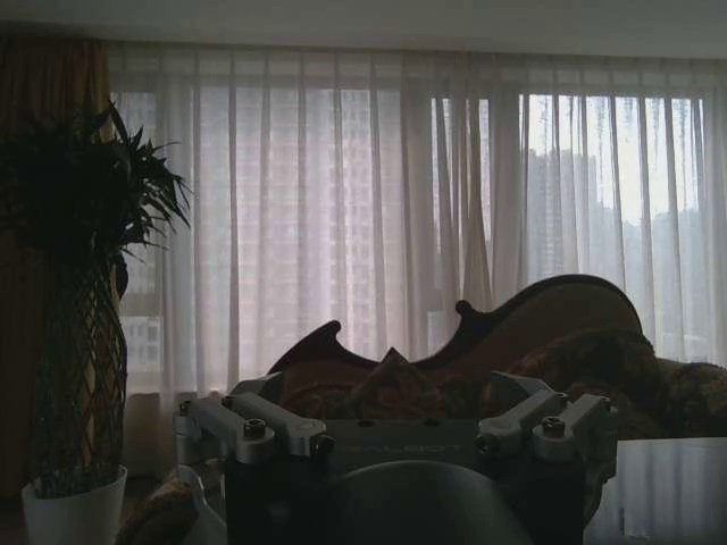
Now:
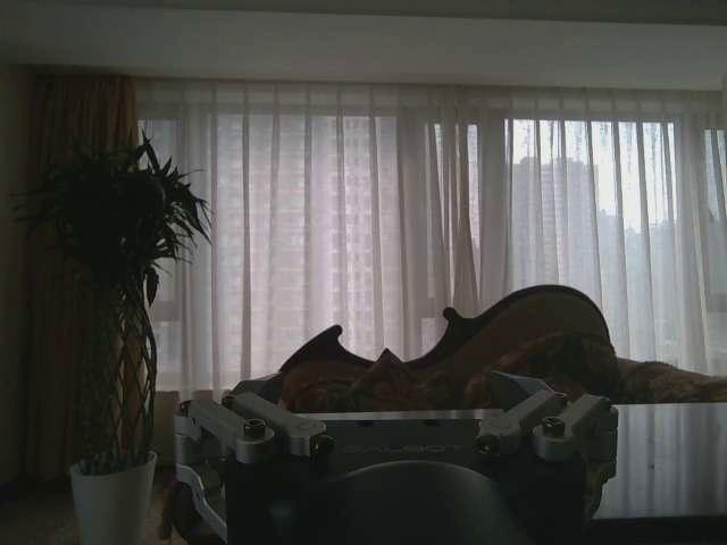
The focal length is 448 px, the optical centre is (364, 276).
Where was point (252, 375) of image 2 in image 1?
[241, 375]
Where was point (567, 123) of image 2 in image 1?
[588, 97]
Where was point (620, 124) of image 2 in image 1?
[647, 99]
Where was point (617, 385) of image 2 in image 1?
[659, 390]
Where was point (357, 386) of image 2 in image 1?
[358, 392]
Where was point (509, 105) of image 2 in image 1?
[525, 76]
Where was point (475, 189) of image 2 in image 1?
[487, 169]
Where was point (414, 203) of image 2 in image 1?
[419, 185]
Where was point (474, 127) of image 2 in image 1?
[485, 101]
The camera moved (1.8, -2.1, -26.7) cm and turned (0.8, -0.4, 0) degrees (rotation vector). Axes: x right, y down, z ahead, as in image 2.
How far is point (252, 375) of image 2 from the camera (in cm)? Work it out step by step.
In image 1: (241, 375)
Lens distortion: small
Without the rotation = (241, 375) rotated by (-0.8, 0.4, 0) degrees = (244, 381)
Parallax in x = 244 - 252 = -8 px, too small to triangulate
Depth by eye ≈ 255.0 cm
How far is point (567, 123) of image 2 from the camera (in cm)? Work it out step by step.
In image 1: (588, 97)
Lens distortion: small
Without the rotation = (588, 97) rotated by (-0.8, 0.4, 0) degrees = (591, 104)
Parallax in x = 591 - 567 = 24 px
Pixels from centre = 591 - 364 = 227 px
Depth = (focal length · move right - pixels from centre · move ahead) / parallax = (448 · 1.8 - 227 · (-26.7)) / 24 = (806.4 - (-6060.9)) / 24 = 6867.3 / 24 = 286.1 cm
